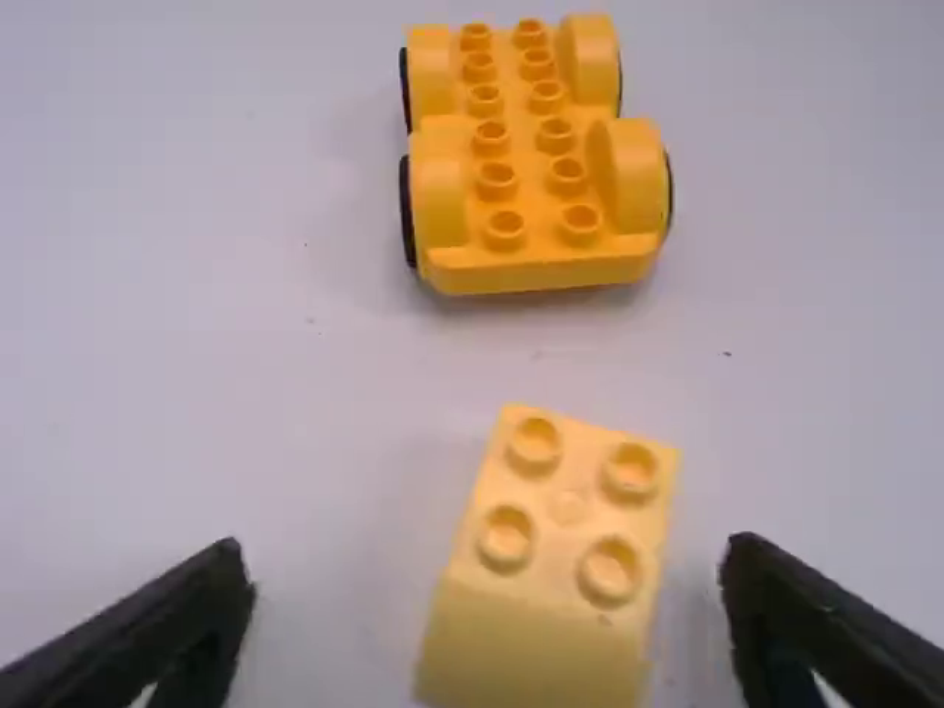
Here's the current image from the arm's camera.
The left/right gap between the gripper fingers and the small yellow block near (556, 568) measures 0.9 centimetres right.
